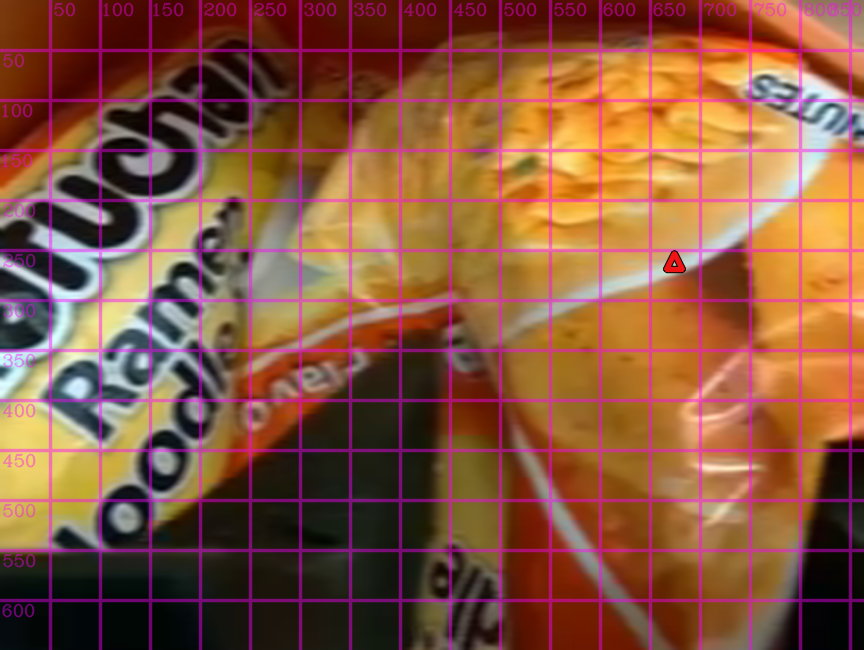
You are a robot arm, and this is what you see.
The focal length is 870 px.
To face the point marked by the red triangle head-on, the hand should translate 0.3 inches right and 1.0 inches up.
